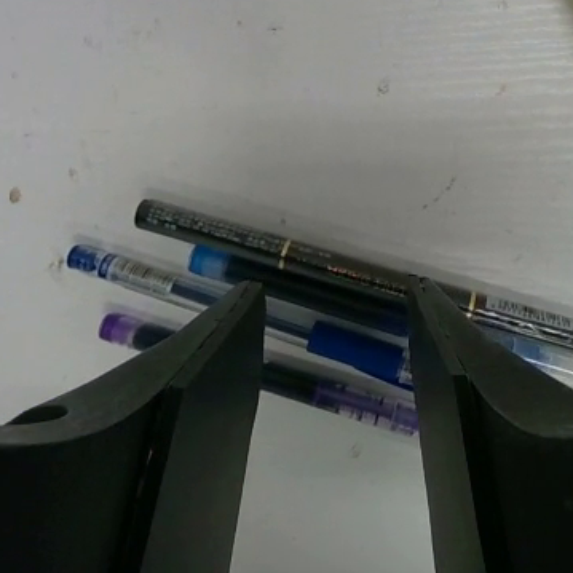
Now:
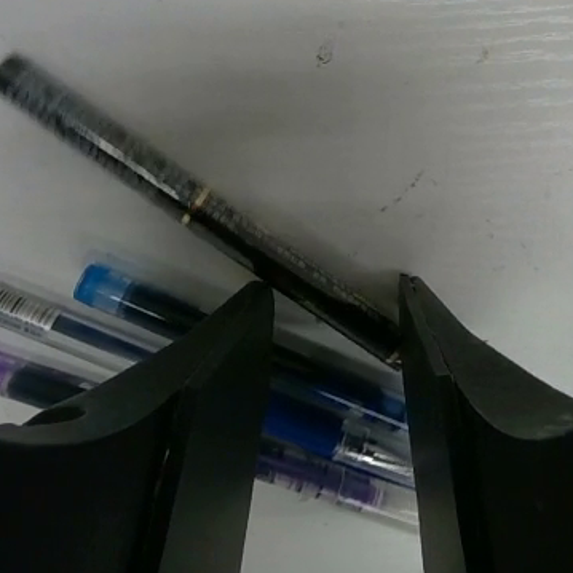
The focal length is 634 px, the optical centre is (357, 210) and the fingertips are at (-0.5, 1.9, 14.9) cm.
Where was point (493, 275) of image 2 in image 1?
[513, 264]
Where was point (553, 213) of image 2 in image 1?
[559, 214]
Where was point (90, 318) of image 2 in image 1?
[199, 281]
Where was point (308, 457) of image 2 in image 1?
[367, 392]
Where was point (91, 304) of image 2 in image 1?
[200, 272]
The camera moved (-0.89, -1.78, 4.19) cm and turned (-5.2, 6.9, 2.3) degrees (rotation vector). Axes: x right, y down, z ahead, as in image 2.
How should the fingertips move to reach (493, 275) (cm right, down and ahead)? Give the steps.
In image 1: (513, 264)
Lens distortion: small
Corrected for the turn = (513, 264) rotated by (5.2, -6.9, -2.3) degrees = (434, 201)
Shift in y = 201 - 275 = -74 px
Pixels from centre = 201 - 210 = -9 px
Depth = (focal length × move down - pixels from centre × move ahead) / shift = (634 × (-1.78) - (-9) × 4.19) / (-74) = (-1128.52 - (-37.71)) / (-74) = -1090.81 / (-74) = 14.7 cm
Right of the camera = (x - centre x) × depth / focal length = (493 - 357) × 14.7 / 634 = 3.2 cm
Down from the camera = (y - centre y) × depth / focal length = (275 - 210) × 14.7 / 634 = 1.5 cm
From the fingertips = (right, down, depth) - fingertips = (3.2, 1.5, 14.7) - (-0.5, 1.9, 14.9) = (3.7, -0.4, -0.2) cm
Between the fingers? maybe
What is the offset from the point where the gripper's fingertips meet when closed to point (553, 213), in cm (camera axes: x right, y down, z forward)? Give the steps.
In image 1: (559, 214)
Lens distortion: small
Corrected for the turn = (559, 214) rotated by (5.2, -6.9, -2.3) degrees = (477, 151)
Shift in x = 477 - 553 = -76 px
Pixels from centre = 477 - 357 = 120 px
Depth = (focal length × move right - pixels from centre × move ahead) / shift = (634 × (-0.89) - 120 × 4.19) / (-76) = (-564.26 - 502.8) / (-76) = -1067.06 / (-76) = 14.0 cm
Right of the camera = (x - centre x) × depth / focal length = (553 - 357) × 14.0 / 634 = 4.3 cm
Down from the camera = (y - centre y) × depth / focal length = (213 - 210) × 14.0 / 634 = 0.1 cm
From the fingertips = (right, down, depth) - fingertips = (4.3, 0.1, 14.0) - (-0.5, 1.9, 14.9) = (4.8, -1.8, -0.9) cm
Between the fingers? maybe
